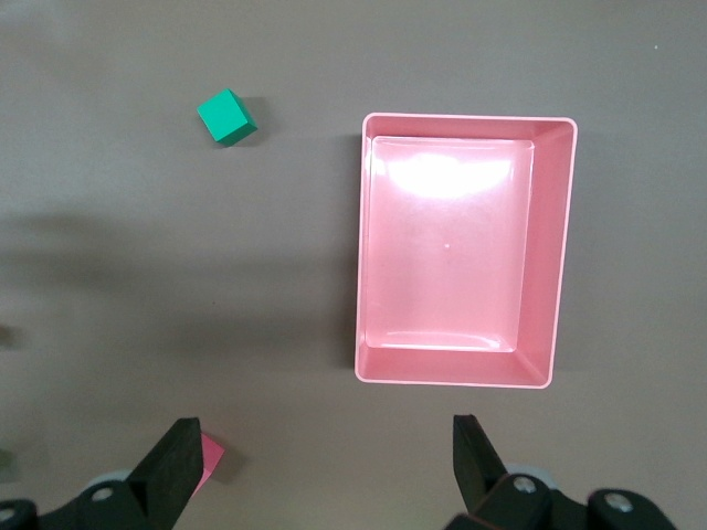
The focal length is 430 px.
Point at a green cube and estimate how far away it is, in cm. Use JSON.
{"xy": [229, 122], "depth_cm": 53.5}
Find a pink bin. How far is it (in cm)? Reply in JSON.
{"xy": [465, 193], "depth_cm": 58.9}
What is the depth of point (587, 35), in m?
0.55
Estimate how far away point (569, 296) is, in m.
0.60
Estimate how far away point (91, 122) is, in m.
0.59
